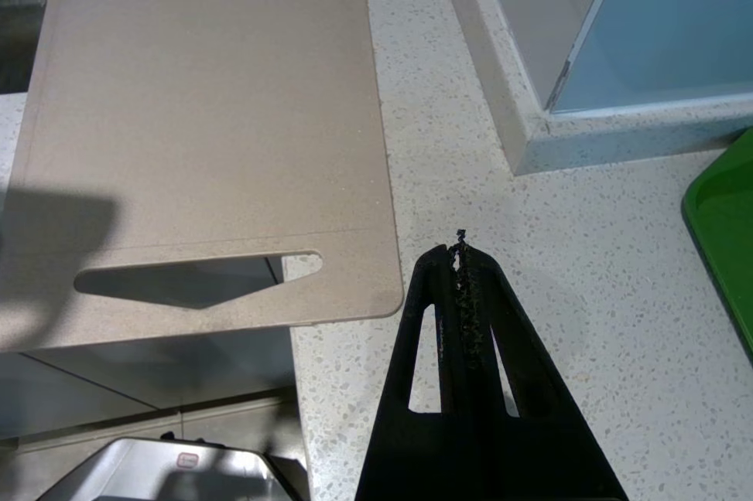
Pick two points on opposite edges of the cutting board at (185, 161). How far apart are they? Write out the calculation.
Physical span: about 23.9 cm
Opposite edges: (11, 177), (383, 143)
Apparent span = sqrt((383 - 11)^2 + (177 - 143)^2) = 374 px
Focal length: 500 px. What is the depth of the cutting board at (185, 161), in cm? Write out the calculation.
Distance = focal length * physical span / apparent span = 500 * 23.9 / 374 = 32.0 cm
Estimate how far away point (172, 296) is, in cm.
29.7
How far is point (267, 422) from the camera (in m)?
1.10
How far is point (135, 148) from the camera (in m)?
0.33
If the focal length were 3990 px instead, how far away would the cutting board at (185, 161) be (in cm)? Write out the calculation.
Distance = focal length * physical span / apparent span = 3990 * 23.9 / 374 = 255.0 cm
